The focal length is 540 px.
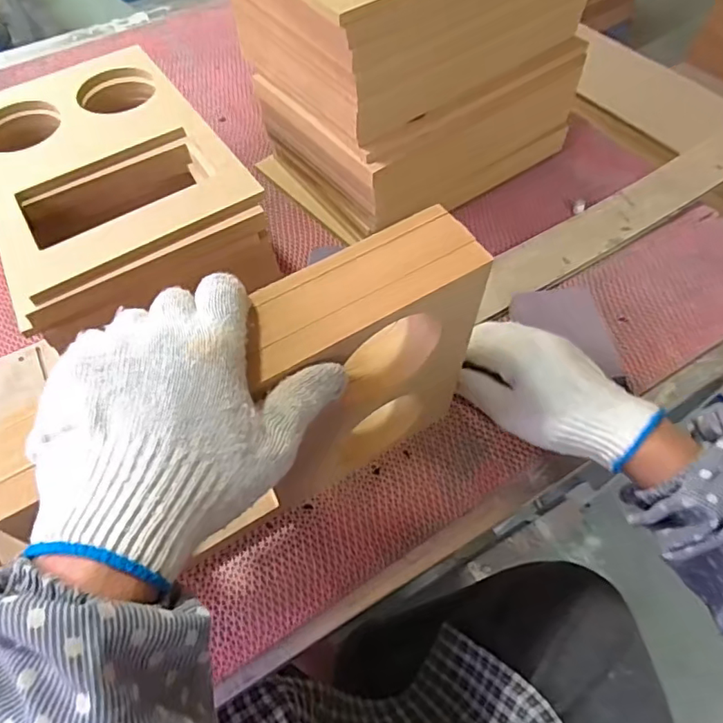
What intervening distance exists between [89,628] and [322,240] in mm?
473

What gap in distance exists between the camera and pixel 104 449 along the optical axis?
0.712 ft

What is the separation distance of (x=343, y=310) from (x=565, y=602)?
1.336 feet

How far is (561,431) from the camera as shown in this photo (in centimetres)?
39.5

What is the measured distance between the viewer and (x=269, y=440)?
249 millimetres

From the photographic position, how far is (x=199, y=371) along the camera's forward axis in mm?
239

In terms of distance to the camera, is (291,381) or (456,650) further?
(456,650)

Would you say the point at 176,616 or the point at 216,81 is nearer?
the point at 176,616

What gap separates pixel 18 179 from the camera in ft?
1.433

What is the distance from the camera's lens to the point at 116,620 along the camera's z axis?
178 millimetres

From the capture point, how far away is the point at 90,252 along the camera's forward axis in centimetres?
39.7

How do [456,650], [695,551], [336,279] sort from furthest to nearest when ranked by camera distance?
1. [456,650]
2. [695,551]
3. [336,279]

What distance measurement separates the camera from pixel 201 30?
77.5 cm

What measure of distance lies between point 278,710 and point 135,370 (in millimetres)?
363

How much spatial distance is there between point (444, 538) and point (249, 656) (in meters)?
0.161

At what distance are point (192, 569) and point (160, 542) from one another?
22.4cm

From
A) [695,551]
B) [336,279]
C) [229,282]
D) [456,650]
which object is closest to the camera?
[229,282]

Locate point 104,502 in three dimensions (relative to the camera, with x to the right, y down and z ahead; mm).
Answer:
(-100, 54, 206)

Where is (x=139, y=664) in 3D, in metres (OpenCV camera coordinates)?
(-0.077, 0.103, 0.185)

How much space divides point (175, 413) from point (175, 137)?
13.57 inches

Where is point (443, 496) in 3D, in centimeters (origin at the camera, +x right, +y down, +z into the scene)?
(6.3, 10.6, 43.8)

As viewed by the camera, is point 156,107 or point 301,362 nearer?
point 301,362

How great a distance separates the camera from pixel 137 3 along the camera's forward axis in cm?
198.3
